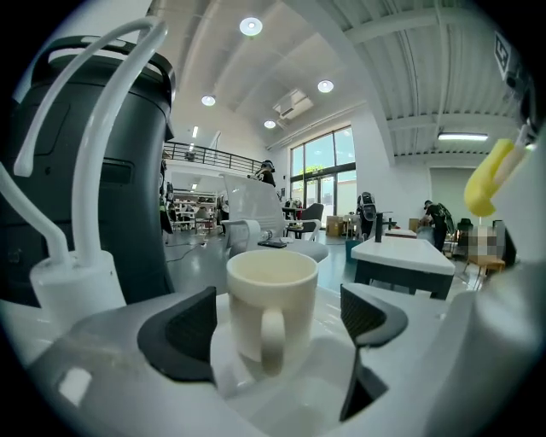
- Compute the depth of pixel 307,145 in camera coordinates. Use centimeters. Don't use digits.
- Five hundred twenty-eight centimetres.
- Of pixel 275,130 and pixel 333,160, which is a longer way from the camera?
- Pixel 275,130.
- How far away does pixel 335,299 sit from the point where this was shot? Use centimeters. Don't use digits.
- Sixteen centimetres.
